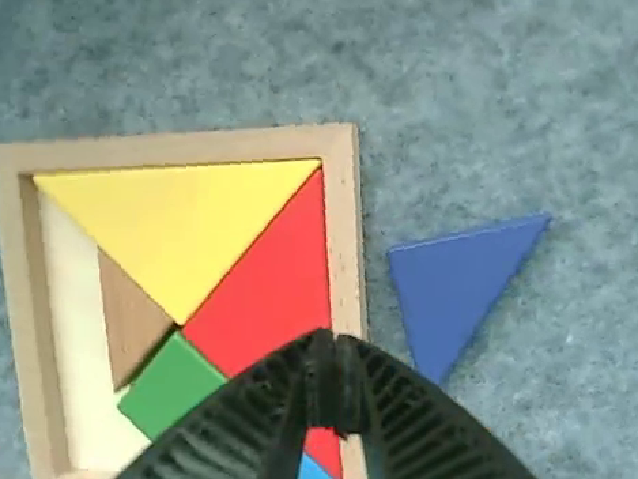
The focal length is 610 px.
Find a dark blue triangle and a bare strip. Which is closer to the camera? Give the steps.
Dark blue triangle: pixel (456, 279), depth ~ 17.4 cm
Bare strip: pixel (68, 355), depth ~ 21.0 cm
Compare the depths: 17.4 < 21.0
Closer: dark blue triangle
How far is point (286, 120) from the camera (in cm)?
18.9
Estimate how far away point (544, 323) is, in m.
0.18
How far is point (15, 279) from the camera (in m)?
0.20
